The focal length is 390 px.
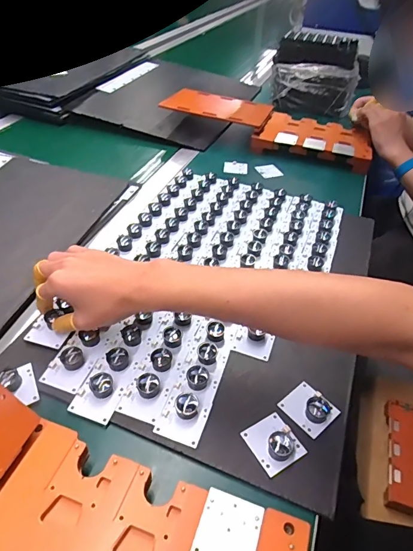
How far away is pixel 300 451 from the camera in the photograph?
359 mm

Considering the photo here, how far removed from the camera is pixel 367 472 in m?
0.858

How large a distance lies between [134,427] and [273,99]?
0.910 m

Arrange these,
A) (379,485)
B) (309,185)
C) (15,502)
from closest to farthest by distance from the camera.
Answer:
1. (15,502)
2. (309,185)
3. (379,485)

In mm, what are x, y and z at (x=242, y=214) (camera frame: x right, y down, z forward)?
(57, -98, 621)

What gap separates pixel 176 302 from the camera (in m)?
0.363

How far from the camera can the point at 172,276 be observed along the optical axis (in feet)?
1.216

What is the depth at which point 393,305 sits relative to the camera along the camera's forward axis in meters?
0.296

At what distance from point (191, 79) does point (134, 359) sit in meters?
1.155

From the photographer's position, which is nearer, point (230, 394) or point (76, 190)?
point (230, 394)

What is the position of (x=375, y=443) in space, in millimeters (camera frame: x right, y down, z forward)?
(396, 393, 904)

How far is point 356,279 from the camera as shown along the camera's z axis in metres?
0.318

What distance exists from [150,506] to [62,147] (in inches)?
30.02

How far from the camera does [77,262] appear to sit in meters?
0.393

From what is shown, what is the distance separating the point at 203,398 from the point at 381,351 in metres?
0.176

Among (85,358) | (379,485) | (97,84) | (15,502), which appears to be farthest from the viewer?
(97,84)

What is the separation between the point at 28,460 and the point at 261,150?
2.309 feet

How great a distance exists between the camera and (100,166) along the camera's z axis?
2.704 feet

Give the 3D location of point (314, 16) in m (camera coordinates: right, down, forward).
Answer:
(0.374, -0.896, 1.335)

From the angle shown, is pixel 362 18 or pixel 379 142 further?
pixel 362 18

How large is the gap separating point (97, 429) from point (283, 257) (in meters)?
0.327

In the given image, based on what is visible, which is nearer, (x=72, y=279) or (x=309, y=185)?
(x=72, y=279)

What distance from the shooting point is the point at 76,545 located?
0.903ft
